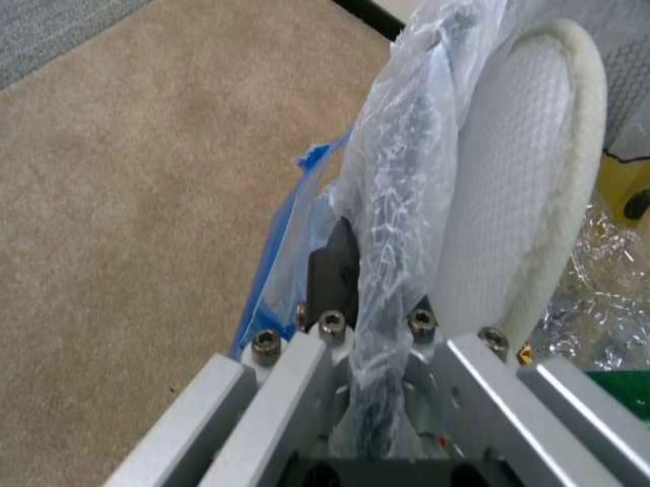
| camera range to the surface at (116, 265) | 41.1 cm |
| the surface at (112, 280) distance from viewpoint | 40.1 cm |
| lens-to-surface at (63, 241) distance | 40.2 cm |
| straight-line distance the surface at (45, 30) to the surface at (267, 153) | 40.0 cm |
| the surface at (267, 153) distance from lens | 57.9 cm |
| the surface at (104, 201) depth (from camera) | 44.3 cm |
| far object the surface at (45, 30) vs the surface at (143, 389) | the surface at (45, 30) |
